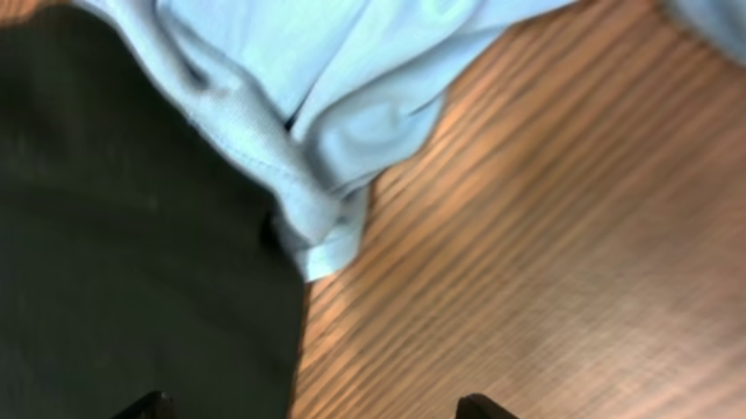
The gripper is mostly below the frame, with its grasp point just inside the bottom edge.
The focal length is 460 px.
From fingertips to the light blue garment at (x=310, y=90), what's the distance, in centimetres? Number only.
10.2
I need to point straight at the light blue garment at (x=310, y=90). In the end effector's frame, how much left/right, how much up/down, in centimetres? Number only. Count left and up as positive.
(+0.2, +5.7)
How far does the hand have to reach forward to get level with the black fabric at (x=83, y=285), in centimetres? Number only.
12.1
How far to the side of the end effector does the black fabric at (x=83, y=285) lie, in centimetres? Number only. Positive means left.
+11.3
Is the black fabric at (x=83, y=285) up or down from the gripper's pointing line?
down
